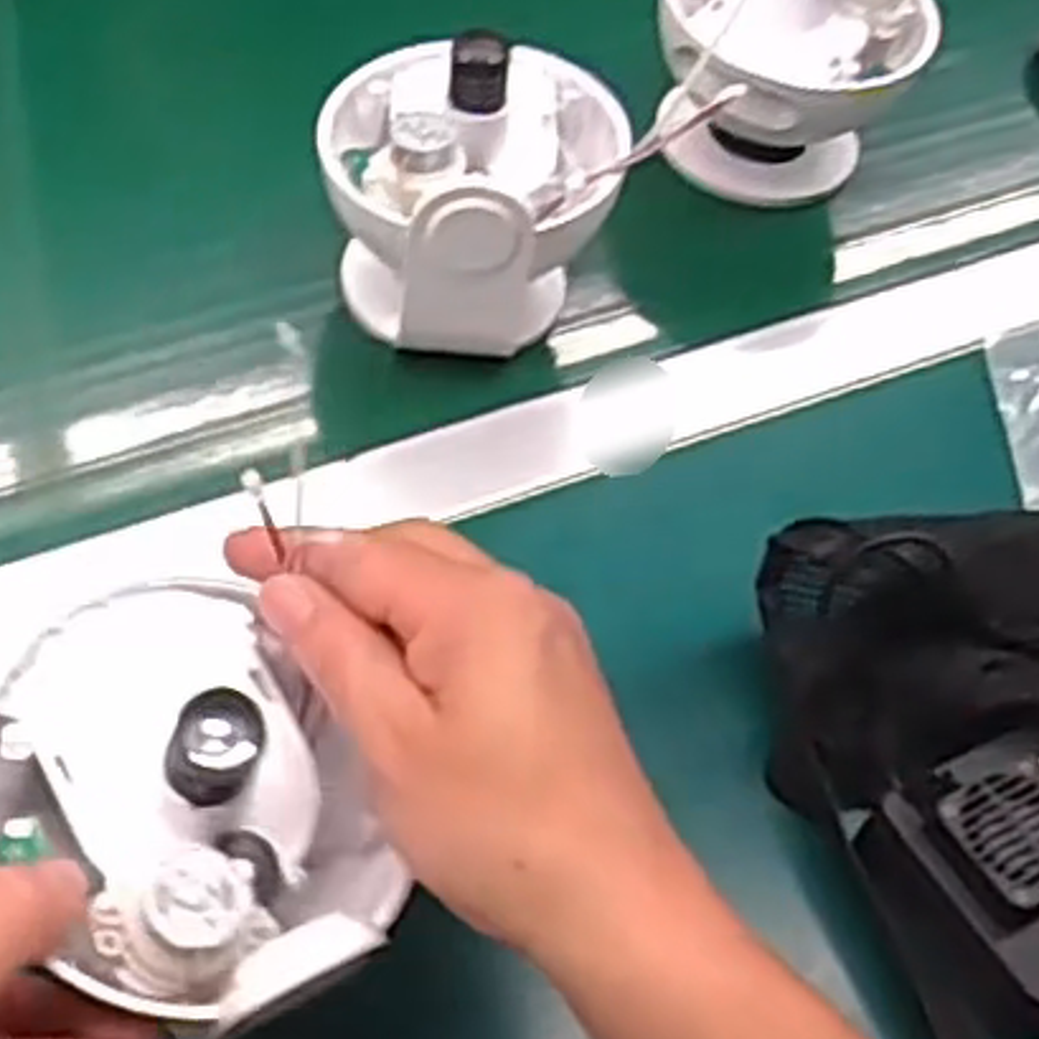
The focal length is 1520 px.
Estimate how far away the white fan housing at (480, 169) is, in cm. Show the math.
Endpoints: (474, 32), (474, 358)
True size ≈ 12.8 cm
Size in the image = 358 − 32 = 326 px
Distance from the camera = focal length × true size / size in the image = 1520 × 12.8 / 326 = 59.7 cm
